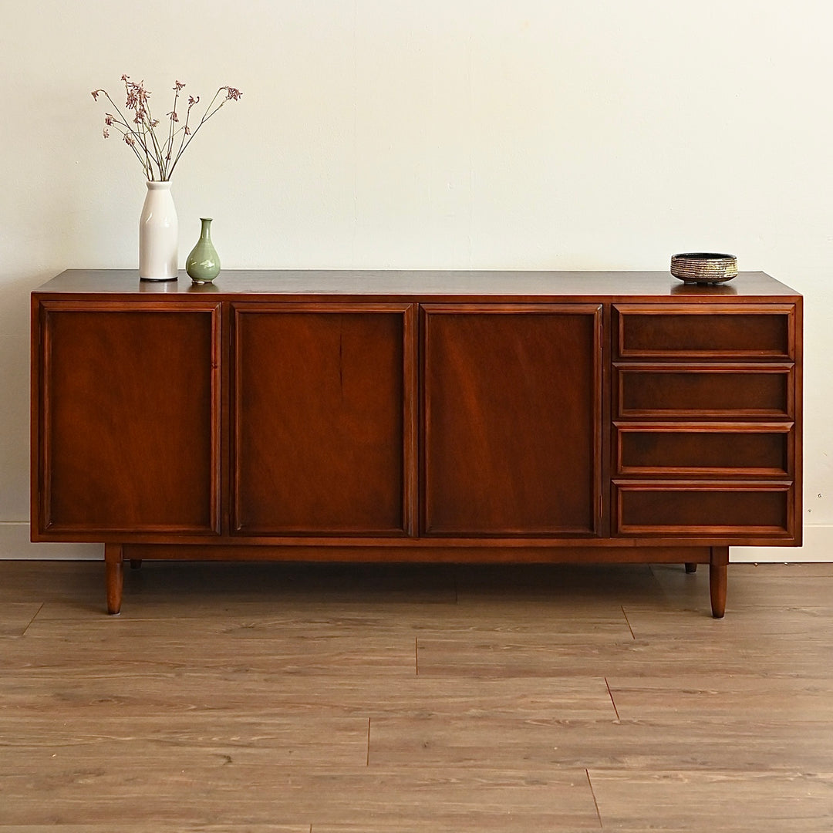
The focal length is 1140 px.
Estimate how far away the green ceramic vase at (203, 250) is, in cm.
279.1
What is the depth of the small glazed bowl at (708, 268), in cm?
278.7
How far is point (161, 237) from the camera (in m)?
2.828
